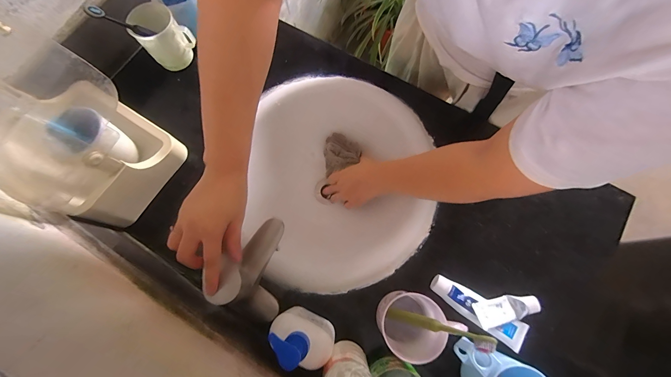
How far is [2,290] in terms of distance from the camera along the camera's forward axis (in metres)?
0.24

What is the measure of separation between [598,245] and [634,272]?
13.98 inches

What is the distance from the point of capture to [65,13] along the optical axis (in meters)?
0.52

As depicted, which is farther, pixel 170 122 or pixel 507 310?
pixel 170 122

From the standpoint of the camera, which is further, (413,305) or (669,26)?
(413,305)

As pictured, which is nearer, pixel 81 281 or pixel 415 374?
pixel 81 281

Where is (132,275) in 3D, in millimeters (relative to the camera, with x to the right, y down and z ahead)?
(-276, 118, 407)

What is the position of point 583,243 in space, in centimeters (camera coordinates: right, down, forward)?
(43.8, 9.7, 52.6)

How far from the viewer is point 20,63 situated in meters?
0.49

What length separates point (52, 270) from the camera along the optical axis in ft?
1.02

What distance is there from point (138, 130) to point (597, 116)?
0.66m

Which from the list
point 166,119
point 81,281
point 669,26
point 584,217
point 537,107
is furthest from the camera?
point 166,119

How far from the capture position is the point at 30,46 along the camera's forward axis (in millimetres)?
499

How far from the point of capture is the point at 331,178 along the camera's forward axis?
617 mm

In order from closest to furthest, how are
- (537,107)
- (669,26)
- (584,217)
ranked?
(669,26)
(537,107)
(584,217)

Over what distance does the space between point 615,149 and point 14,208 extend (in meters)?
0.65

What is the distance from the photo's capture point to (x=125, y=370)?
0.781ft

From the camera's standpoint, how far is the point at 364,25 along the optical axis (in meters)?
1.25

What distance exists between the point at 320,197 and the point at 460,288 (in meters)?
0.34

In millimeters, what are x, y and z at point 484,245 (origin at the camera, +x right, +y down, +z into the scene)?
(261, 99, 522)

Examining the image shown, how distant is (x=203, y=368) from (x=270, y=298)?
191mm

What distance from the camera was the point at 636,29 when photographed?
0.17 meters

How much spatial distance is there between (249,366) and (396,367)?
20.2 cm
